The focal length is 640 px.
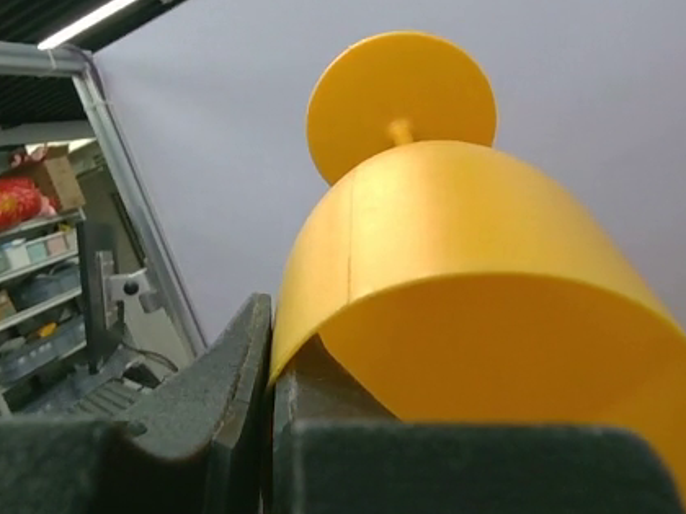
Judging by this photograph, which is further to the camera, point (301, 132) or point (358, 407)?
point (301, 132)

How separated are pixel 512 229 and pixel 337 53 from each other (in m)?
0.769

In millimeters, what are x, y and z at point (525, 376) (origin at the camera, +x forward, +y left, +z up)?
(161, -45, -29)

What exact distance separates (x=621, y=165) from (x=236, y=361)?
2.552 feet

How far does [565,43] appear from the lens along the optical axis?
76.3cm

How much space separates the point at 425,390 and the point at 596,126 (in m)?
0.701

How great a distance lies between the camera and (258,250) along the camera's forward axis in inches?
36.61

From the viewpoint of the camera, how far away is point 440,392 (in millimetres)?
167

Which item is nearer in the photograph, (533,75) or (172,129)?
(533,75)

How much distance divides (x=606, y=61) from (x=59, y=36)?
12.309 feet

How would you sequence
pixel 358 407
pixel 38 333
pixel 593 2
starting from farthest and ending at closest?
pixel 38 333 > pixel 593 2 > pixel 358 407

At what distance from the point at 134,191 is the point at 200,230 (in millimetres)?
119

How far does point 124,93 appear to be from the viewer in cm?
93.1

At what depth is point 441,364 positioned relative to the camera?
16.7cm

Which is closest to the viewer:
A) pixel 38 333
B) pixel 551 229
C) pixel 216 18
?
pixel 551 229

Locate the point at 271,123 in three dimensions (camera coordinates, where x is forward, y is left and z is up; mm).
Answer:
(879, 100, 188)

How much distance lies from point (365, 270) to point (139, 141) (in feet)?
2.977

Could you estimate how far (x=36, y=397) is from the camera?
160.02 inches

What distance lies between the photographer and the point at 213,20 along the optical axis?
2.843ft

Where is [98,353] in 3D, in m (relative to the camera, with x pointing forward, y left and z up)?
(0.858, 0.336, -0.132)

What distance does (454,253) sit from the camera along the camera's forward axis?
0.105 m

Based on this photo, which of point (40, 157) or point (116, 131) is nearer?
point (116, 131)

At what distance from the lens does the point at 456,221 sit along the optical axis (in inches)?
4.51
